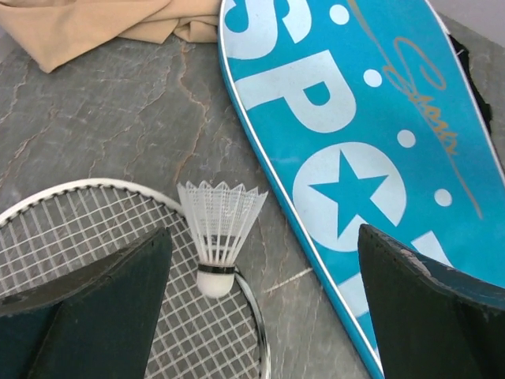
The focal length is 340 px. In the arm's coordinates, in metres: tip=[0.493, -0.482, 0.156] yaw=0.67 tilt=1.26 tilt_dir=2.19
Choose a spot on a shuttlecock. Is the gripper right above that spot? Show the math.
Shuttlecock: at (222, 209)
Going straight down, the gripper lands at: (241, 272)
Error right in the picture ≈ -0.017 m
Error up in the picture ≈ 0.034 m
Picture right, in the arm's axes = (cos(yaw), sin(yaw)) = (cos(0.67), sin(0.67)) = (0.784, 0.621)
Picture up, in the arm's axes = (-sin(yaw), cos(yaw)) = (-0.621, 0.784)
Move = error right × picture right + error up × picture up = -0.017 × (0.784, 0.621) + 0.034 × (-0.621, 0.784) = (-0.034, 0.016) m
Target = tip + move = (0.493, -0.482) + (-0.034, 0.016) = (0.459, -0.466) m
Distance to move = √((-0.034)² + 0.016²) = 0.038 m
Lined up (within 0.02 m)? 0.038 ≥ 0.02, so no
